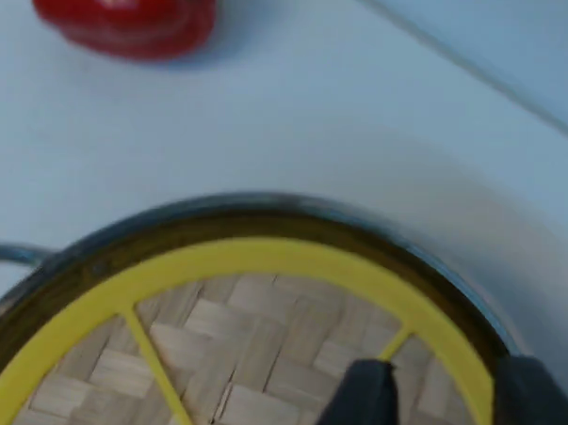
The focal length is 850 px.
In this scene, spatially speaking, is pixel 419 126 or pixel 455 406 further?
pixel 419 126

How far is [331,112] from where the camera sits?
1.580 ft

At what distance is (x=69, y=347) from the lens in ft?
1.158

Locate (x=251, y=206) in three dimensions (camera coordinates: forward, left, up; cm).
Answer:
(39.0, 1.4, 0.3)

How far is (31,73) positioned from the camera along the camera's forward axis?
1.660 feet

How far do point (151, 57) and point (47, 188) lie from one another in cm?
9.0

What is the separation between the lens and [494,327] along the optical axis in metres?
0.351

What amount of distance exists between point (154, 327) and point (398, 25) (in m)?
0.241

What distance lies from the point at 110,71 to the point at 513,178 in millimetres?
235

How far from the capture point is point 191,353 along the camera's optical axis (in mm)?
345

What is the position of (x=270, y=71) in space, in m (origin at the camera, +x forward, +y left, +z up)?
(0.492, 0.007, 0.080)

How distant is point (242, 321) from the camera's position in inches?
13.65

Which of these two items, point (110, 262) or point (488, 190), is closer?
point (110, 262)

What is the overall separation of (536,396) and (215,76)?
415mm

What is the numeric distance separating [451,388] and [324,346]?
5.4 cm

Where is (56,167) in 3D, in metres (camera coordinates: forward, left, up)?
(0.487, 0.121, 0.024)

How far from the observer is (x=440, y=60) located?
0.485m

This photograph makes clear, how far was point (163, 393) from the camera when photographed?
34.1cm

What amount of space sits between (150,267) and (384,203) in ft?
0.502

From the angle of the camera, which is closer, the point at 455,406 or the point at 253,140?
the point at 455,406

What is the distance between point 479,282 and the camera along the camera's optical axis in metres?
0.455
